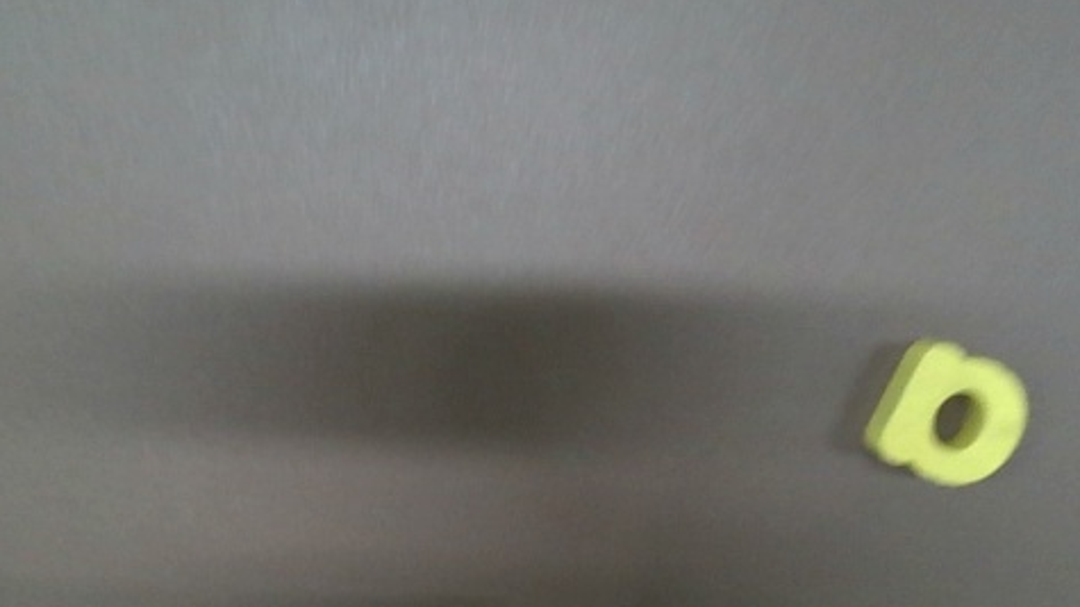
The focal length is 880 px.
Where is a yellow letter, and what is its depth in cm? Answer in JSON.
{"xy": [935, 373], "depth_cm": 16.7}
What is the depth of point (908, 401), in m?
0.17
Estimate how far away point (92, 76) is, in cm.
16.4
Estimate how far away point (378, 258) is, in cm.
16.9
